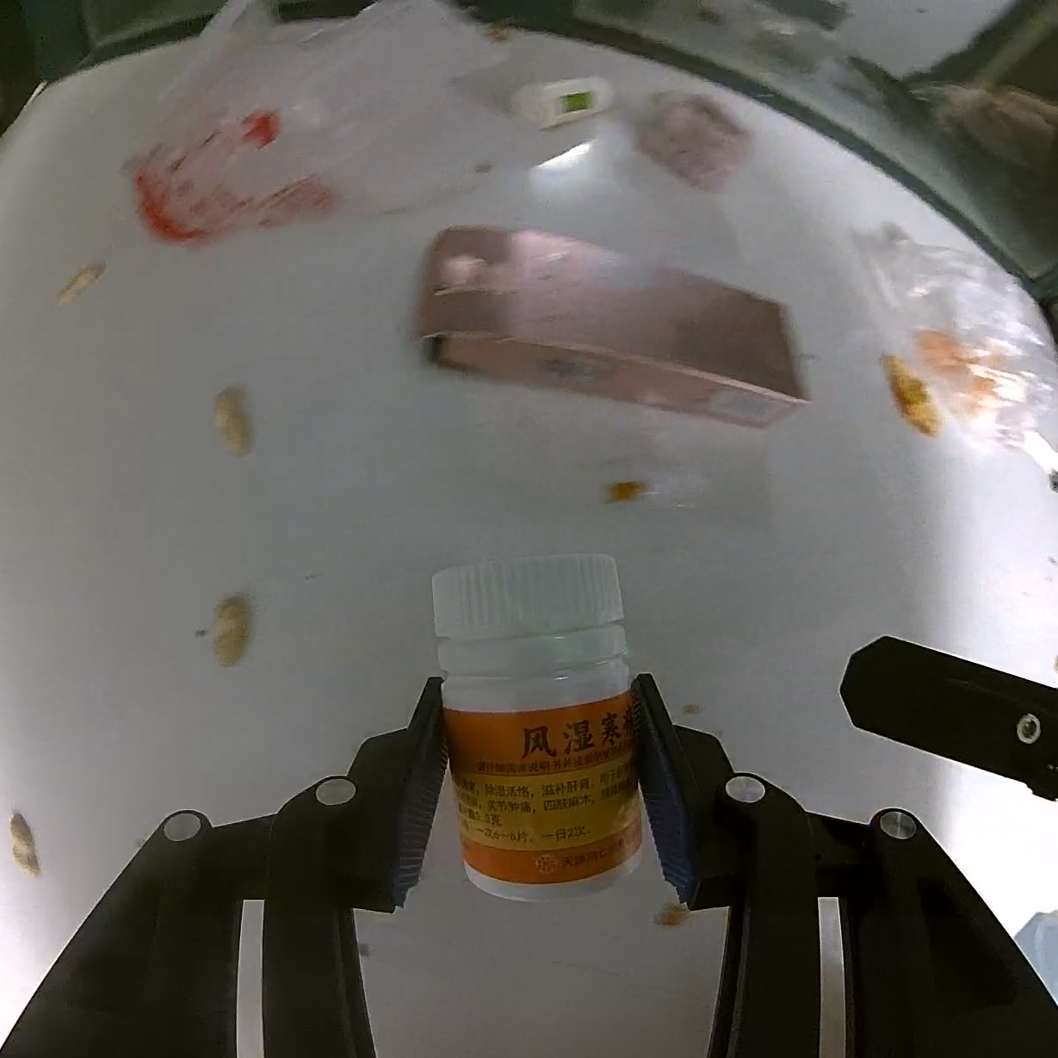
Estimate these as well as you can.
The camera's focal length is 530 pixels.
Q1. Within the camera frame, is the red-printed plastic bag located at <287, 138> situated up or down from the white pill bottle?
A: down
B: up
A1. B: up

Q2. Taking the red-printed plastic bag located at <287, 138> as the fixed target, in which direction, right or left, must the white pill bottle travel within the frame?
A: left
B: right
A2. A: left

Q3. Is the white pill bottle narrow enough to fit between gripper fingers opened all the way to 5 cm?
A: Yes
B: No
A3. A: Yes

